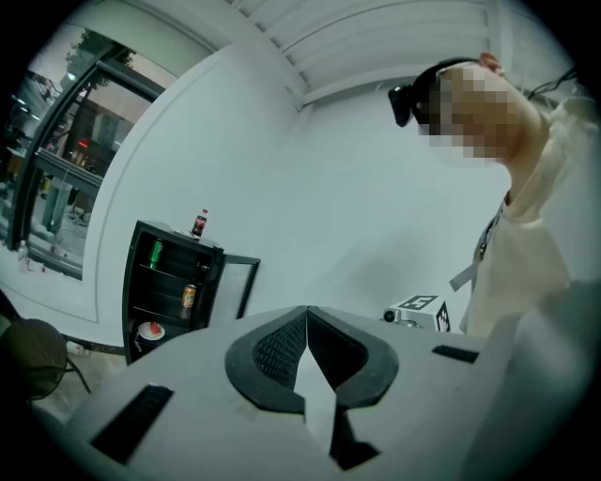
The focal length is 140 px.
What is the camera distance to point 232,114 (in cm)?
79.5

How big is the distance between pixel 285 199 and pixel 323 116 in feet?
3.165

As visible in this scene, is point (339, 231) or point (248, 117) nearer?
point (339, 231)

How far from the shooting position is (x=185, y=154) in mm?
646

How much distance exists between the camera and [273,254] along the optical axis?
2.906 feet

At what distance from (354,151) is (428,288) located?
0.865 meters

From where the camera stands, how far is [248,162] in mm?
986

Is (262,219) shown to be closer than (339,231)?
No

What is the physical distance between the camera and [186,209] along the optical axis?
0.719 m

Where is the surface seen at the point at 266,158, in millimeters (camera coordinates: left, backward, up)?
(319, -1098, 696)

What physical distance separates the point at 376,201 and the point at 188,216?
3.555 feet

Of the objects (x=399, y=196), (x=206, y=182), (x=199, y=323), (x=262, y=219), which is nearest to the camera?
(x=199, y=323)

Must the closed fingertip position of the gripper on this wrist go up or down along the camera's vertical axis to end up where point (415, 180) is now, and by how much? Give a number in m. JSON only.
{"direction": "up", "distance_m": 0.345}

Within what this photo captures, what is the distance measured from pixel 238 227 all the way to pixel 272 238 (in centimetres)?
30.4

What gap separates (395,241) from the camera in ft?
1.817

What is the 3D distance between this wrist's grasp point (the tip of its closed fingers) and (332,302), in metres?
0.575

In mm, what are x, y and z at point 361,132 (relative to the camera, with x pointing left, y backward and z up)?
(-408, -826, 756)

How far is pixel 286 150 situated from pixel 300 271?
3.544 ft

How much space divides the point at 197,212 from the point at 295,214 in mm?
635

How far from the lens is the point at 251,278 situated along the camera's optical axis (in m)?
0.860

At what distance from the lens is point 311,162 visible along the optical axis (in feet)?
3.177

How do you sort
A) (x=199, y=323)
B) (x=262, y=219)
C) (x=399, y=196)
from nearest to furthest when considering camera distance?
(x=199, y=323), (x=399, y=196), (x=262, y=219)

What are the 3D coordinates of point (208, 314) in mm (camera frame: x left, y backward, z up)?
(401, -490, -316)

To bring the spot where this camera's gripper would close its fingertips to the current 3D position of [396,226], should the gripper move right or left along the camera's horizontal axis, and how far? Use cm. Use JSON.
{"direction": "right", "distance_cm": 41.1}

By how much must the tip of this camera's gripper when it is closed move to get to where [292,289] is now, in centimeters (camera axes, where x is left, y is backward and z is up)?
(6.7, -63.1, -22.1)

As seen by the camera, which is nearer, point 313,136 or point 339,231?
point 339,231

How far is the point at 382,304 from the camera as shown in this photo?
0.507 metres
